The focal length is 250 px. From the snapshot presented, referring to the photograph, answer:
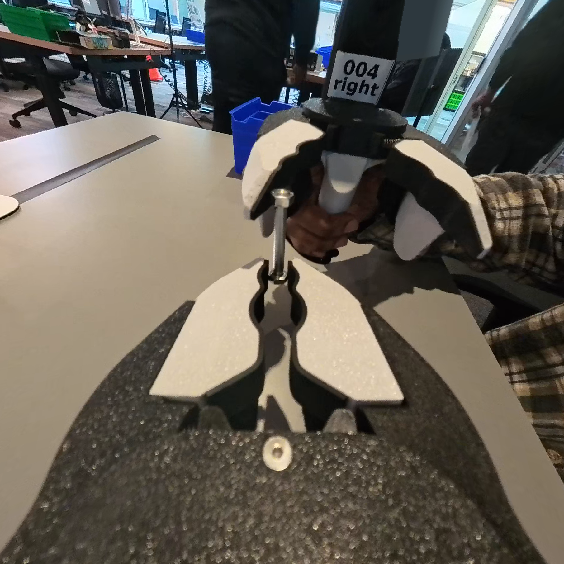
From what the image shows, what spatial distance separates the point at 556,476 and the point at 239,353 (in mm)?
272

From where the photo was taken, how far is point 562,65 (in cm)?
81.5

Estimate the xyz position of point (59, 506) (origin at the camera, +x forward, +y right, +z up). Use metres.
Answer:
(0.045, -0.040, -0.040)

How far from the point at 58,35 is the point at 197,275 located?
2365 millimetres

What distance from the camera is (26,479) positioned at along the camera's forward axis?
14.0 cm

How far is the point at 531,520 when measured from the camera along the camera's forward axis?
0.165 m

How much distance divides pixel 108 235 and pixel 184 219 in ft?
0.309

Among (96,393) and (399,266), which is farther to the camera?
(399,266)

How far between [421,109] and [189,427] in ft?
6.410

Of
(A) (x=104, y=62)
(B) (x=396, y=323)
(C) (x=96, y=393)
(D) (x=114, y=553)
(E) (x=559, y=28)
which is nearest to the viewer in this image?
(D) (x=114, y=553)

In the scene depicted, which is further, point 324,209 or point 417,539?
point 324,209

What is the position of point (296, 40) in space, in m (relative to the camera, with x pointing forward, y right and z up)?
(1.155, 0.068, 1.119)

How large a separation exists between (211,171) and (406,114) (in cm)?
152.2

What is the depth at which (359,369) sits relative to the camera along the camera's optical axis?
0.071 meters

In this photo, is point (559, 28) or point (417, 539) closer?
point (417, 539)

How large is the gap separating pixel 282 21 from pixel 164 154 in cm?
102.1

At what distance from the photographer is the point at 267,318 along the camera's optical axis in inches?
9.84

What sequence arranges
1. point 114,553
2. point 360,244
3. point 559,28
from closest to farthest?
point 114,553 < point 360,244 < point 559,28

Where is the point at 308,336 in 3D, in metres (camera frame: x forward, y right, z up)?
(0.081, 0.009, -0.018)

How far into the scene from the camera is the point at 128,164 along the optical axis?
0.446 m

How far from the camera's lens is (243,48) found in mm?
1020

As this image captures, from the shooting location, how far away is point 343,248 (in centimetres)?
36.5

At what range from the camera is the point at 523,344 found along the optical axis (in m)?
0.313
